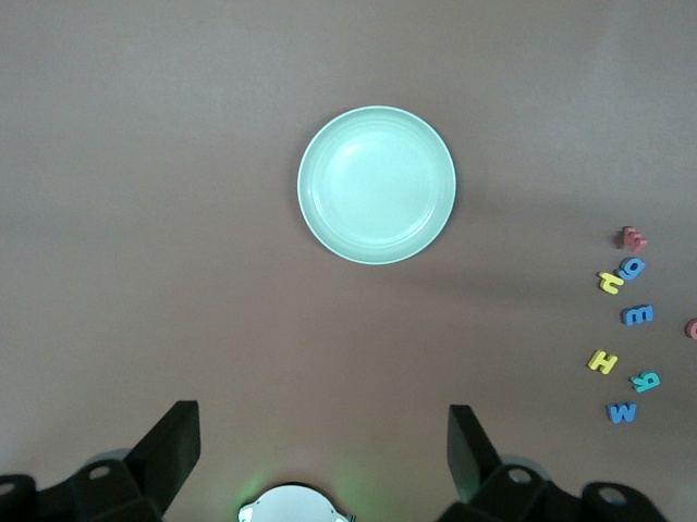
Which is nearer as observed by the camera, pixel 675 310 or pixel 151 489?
pixel 151 489

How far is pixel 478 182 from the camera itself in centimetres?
55.2

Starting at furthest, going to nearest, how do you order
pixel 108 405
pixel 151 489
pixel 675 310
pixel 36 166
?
pixel 108 405 → pixel 675 310 → pixel 36 166 → pixel 151 489

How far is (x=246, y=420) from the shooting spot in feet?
2.197

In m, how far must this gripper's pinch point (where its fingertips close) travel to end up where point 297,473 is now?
0.609

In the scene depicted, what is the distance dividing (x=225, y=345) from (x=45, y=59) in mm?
436

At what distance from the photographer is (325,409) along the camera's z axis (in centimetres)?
66.0

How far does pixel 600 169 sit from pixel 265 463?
667 millimetres

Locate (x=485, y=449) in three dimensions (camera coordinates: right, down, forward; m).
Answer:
(0.037, 0.052, 0.117)

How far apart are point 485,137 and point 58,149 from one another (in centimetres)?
55.7

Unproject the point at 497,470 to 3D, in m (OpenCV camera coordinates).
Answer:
(0.038, 0.054, 0.110)

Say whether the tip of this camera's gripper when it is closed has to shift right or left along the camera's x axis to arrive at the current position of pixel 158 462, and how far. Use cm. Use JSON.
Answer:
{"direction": "left", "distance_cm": 4.4}

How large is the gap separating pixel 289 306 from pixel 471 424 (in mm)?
496

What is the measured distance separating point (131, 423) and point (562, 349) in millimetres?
683

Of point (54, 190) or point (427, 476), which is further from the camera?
point (427, 476)

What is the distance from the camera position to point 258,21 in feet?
1.649

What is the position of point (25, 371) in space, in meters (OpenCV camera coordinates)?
(-0.508, 0.165, 0.651)

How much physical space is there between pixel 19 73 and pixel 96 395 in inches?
18.37

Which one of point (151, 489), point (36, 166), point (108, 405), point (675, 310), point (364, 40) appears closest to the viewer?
point (151, 489)

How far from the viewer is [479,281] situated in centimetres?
59.2

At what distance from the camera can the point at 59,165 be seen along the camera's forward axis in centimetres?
55.7

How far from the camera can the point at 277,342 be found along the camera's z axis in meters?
0.628

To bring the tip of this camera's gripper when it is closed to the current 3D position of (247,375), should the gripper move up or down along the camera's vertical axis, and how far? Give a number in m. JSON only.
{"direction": "down", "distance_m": 0.107}

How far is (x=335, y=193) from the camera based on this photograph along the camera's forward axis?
0.556 metres

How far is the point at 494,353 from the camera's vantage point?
626 mm

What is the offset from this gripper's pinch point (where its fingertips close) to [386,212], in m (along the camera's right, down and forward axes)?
(0.056, -0.133, 0.397)

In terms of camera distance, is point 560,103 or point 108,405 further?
point 108,405
